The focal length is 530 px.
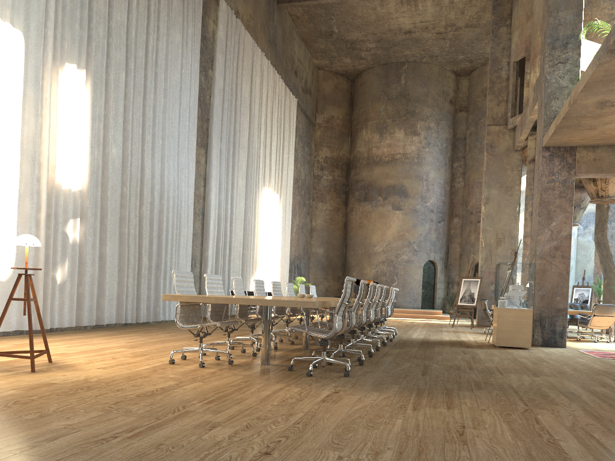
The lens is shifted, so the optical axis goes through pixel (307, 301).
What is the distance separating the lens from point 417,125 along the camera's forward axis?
24029 millimetres

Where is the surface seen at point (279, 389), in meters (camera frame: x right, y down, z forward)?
(-0.24, 0.75, 4.50)

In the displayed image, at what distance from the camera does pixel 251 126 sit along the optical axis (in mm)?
16558

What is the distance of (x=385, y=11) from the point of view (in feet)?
65.2

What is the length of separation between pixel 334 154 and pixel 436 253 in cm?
687

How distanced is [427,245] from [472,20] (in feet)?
30.2

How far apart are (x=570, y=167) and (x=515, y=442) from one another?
8.59 meters

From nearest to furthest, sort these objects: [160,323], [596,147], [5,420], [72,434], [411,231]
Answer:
[72,434]
[5,420]
[596,147]
[160,323]
[411,231]

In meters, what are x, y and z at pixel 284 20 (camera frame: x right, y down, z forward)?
(-0.85, -10.67, 19.98)

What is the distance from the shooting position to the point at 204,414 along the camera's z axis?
11.5 ft

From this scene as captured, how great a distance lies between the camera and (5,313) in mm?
5059

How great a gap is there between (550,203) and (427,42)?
1499 centimetres

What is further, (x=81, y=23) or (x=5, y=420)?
(x=81, y=23)

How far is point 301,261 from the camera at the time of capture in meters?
23.9

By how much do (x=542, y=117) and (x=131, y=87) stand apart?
315 inches

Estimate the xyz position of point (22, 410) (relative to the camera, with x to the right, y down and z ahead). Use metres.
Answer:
(-1.83, 0.70, 3.38)

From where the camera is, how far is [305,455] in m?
2.71

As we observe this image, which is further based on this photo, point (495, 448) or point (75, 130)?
point (75, 130)

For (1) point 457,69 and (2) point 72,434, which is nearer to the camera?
(2) point 72,434

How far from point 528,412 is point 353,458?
1.98m

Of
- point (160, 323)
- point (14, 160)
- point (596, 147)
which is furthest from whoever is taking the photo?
point (160, 323)

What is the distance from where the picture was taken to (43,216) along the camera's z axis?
8181 mm

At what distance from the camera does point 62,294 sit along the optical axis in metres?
8.73
